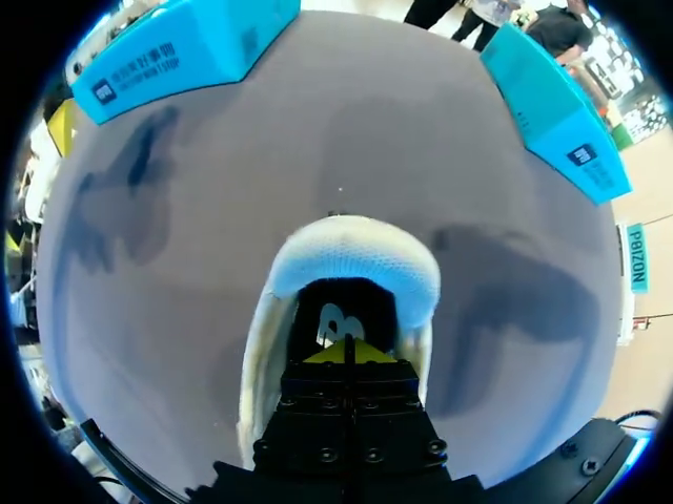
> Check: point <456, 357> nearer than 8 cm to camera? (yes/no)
no
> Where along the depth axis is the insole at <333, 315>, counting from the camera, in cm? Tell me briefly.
The insole at <333, 315> appears at a camera distance of 11.8 cm.
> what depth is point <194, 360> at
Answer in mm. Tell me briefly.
From the viewpoint of this photo, point <194, 360> is 135 mm away.
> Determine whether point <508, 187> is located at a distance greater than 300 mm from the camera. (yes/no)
no
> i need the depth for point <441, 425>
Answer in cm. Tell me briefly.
Point <441, 425> has a depth from the camera of 15.6 cm.
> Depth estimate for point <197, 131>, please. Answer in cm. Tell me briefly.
Point <197, 131> is at a depth of 16.2 cm.
